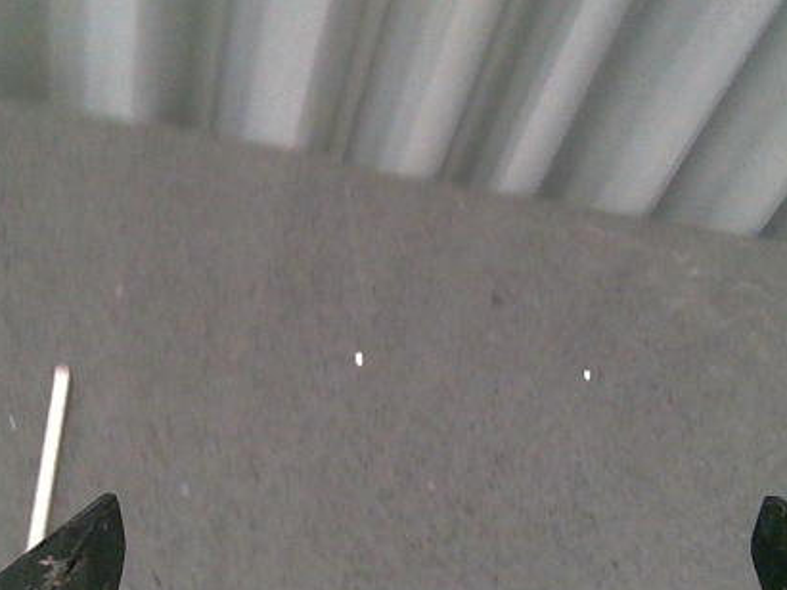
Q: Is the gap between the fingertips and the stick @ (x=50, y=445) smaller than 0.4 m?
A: yes
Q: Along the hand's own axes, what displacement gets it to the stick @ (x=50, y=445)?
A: left 0.162 m / down 0.161 m / forward 0.224 m
